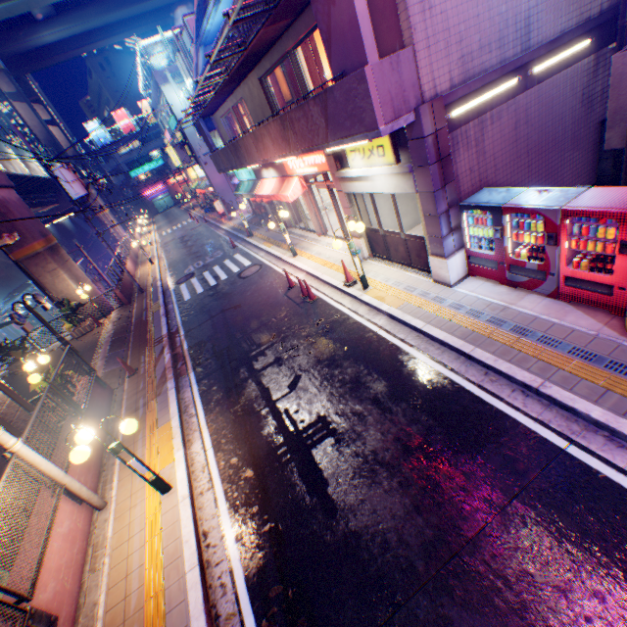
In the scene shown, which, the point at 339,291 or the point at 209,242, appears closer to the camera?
the point at 339,291

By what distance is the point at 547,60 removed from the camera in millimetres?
7555

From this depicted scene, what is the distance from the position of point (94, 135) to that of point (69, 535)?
8228cm

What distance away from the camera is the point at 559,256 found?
617 centimetres

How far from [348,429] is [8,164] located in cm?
2880

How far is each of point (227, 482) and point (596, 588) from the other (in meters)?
5.75

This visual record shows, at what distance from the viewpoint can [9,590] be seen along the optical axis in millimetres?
4316

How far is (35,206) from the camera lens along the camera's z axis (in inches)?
1257

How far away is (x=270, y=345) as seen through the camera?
10.0 m

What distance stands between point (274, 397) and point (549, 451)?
559 cm

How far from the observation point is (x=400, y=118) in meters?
6.43

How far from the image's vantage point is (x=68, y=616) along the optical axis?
5031mm

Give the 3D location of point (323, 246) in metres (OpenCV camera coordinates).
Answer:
(0.48, -3.16, 14.75)

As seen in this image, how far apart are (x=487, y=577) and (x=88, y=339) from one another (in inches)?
734

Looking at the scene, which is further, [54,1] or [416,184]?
[54,1]

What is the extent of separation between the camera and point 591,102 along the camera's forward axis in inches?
345

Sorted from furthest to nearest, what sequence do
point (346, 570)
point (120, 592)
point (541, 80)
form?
point (541, 80) > point (120, 592) > point (346, 570)

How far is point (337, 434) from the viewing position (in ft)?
21.0

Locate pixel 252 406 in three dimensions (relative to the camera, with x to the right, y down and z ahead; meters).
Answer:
(-1.57, 2.37, 8.04)

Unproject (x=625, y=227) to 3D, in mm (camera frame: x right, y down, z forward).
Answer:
(5000, -1374, 5023)

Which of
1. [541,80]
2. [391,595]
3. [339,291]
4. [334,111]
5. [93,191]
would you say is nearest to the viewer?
[391,595]

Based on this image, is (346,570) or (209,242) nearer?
(346,570)

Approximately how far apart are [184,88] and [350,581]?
35177 mm
